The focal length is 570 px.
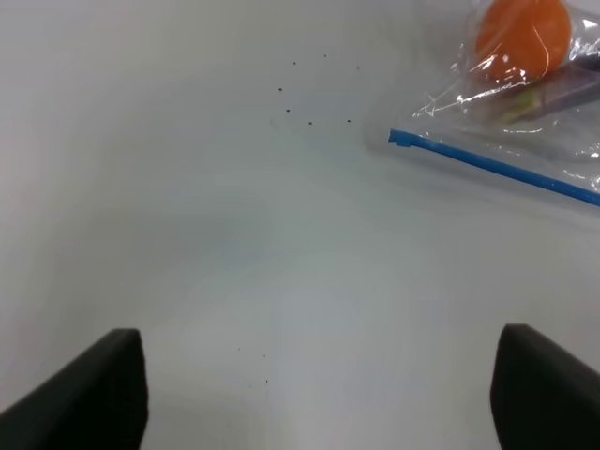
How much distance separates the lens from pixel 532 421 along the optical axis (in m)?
0.11

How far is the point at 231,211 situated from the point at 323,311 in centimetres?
11.7

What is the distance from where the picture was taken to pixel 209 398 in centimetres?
41.6

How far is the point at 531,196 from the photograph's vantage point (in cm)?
50.4

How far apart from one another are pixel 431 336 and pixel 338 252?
0.10 m

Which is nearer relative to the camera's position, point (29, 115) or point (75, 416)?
point (75, 416)

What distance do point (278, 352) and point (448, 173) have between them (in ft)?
0.72

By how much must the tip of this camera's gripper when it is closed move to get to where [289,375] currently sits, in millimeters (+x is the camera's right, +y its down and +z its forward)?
(-15, 80, 303)

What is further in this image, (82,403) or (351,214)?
(351,214)

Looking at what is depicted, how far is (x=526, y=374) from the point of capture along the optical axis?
108 mm

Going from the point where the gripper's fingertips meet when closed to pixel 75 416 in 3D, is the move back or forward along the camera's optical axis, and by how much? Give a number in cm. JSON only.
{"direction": "back", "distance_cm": 3.1}

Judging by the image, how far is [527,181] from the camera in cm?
51.0

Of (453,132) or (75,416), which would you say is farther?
(453,132)

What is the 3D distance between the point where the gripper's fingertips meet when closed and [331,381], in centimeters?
31.3

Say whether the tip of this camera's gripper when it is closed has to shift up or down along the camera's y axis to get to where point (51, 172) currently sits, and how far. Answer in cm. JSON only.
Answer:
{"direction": "up", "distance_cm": 7.7}

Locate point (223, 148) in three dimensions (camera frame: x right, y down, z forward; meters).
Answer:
(-0.073, -0.071, 0.508)

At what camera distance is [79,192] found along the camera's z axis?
0.48 metres

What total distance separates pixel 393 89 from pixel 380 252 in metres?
0.17

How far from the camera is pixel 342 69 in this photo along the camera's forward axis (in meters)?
0.55

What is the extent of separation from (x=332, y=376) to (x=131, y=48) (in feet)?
1.17

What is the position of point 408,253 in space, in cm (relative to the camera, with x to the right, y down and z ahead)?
(8.6, 2.1, 47.3)

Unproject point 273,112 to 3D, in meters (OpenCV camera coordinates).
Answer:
(-0.030, -0.107, 0.526)

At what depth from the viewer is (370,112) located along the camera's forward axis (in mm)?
536

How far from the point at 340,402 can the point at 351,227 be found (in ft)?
0.47

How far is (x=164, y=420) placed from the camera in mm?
409
